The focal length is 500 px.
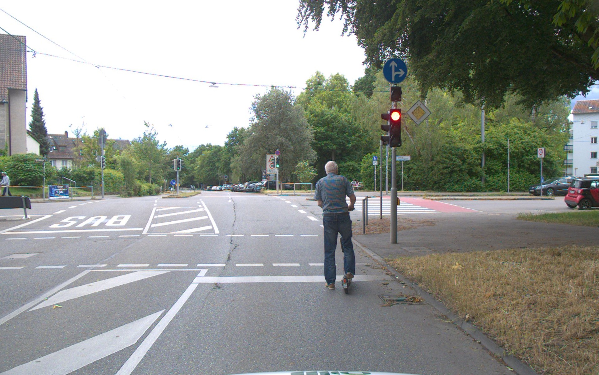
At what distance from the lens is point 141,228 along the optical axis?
15688 mm

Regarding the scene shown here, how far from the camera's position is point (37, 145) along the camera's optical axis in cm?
7195

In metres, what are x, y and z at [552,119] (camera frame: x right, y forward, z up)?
(23.88, 48.47, 5.91)

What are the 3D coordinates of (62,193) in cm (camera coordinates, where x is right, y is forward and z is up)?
(-1641, 3421, -61)

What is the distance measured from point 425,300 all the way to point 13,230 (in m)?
13.8

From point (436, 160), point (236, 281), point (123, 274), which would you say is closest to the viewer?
point (236, 281)

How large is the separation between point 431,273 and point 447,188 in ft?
120

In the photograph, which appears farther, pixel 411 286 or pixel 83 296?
pixel 411 286

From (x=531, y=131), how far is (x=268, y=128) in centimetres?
2529

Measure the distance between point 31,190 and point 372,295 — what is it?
116ft

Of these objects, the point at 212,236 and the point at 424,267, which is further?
the point at 212,236

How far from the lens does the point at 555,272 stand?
6.56 metres

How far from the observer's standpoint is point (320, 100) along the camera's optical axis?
7022 centimetres

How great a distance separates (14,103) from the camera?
44044 mm

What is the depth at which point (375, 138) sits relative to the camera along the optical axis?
58.5 metres

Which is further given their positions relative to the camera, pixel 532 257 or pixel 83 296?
pixel 532 257

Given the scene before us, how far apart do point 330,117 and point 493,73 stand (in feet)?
147

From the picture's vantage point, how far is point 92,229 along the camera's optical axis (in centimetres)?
1544

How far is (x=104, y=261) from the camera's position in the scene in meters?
9.59

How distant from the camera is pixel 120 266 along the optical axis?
9.01m

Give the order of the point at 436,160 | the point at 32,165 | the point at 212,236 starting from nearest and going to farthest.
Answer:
the point at 212,236
the point at 32,165
the point at 436,160

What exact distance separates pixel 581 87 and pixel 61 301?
51.9ft

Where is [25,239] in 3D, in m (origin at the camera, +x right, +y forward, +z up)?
(-7.38, 13.34, -1.38)
